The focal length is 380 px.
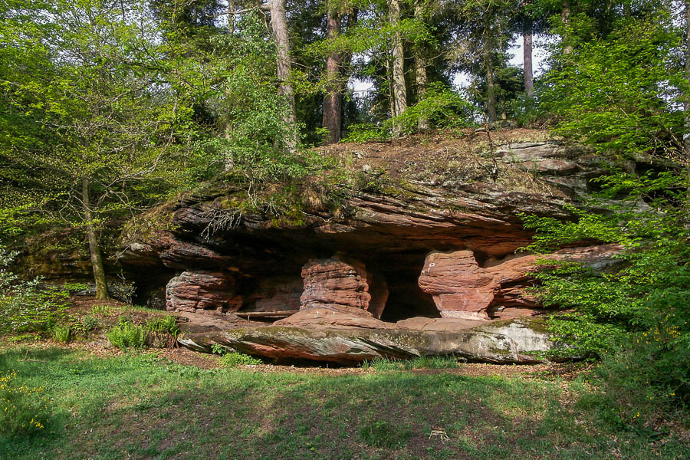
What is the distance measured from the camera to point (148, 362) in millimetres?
9578

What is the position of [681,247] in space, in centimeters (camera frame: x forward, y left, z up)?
(574, -507, -26)

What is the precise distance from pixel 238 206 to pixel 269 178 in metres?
1.26

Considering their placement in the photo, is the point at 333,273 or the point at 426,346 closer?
the point at 426,346

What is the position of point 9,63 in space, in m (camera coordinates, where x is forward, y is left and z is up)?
(12.94, 11.38, 5.66)

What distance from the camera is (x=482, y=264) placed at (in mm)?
11070

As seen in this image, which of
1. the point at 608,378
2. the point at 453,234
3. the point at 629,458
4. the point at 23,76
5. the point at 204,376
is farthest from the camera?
the point at 23,76

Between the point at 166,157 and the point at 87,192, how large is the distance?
2996mm

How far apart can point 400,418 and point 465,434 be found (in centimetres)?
103

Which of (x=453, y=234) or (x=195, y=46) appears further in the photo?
(x=195, y=46)

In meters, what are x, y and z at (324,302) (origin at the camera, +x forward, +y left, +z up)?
(11.59, 0.62, -2.20)

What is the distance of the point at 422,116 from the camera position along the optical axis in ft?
40.0

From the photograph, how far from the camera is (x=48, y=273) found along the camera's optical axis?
595 inches

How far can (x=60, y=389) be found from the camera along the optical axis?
7.49 meters

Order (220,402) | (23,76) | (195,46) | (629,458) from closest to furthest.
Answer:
1. (629,458)
2. (220,402)
3. (23,76)
4. (195,46)

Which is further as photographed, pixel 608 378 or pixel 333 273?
pixel 333 273

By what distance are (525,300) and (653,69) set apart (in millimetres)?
5997

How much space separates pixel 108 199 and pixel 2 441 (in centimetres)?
1179

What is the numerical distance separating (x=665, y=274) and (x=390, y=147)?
7717mm

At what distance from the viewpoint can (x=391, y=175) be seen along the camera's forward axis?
34.0 feet

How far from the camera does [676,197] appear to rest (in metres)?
6.88

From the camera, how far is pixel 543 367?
8047 millimetres

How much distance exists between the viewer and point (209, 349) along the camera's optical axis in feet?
35.4
